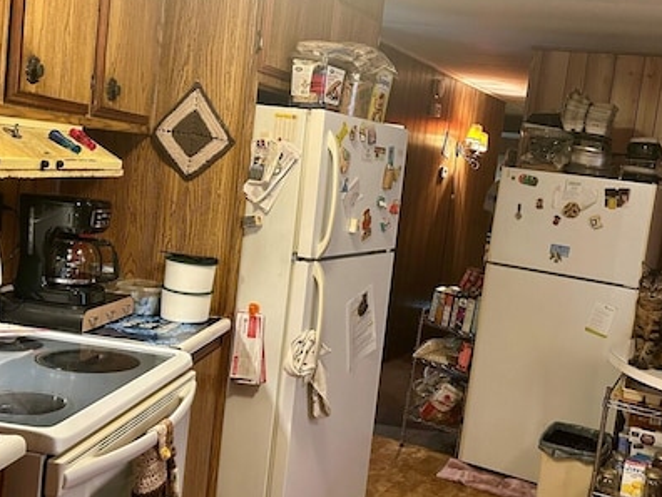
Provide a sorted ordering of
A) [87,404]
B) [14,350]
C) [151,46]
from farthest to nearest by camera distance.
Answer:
[151,46]
[14,350]
[87,404]

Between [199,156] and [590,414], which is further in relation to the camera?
[590,414]

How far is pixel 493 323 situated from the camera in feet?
12.6

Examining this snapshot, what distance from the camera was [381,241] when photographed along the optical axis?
3016mm

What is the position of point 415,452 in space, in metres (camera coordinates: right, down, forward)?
(0.43, 1.03, 4.09)

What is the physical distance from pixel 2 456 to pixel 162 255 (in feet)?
4.34

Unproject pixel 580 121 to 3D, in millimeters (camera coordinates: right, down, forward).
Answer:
(1202, -611, 3846)

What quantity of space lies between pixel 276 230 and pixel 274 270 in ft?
0.42

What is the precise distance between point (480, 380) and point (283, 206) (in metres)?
1.80

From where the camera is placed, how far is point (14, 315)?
2.22m

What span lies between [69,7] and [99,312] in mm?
802

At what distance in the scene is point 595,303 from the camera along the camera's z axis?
360 cm

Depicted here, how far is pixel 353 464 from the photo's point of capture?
123 inches

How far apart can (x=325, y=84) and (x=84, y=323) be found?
103cm

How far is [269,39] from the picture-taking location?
2.56 metres

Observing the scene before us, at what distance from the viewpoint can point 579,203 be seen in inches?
142

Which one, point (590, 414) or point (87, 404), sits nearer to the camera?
point (87, 404)

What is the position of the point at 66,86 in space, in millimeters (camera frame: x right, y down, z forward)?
(-667, -410, 2085)

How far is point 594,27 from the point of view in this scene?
3737 millimetres

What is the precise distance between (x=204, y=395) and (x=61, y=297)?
531 millimetres

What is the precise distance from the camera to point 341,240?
8.78ft

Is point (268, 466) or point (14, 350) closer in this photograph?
point (14, 350)

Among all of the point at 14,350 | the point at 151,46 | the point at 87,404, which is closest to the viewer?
the point at 87,404
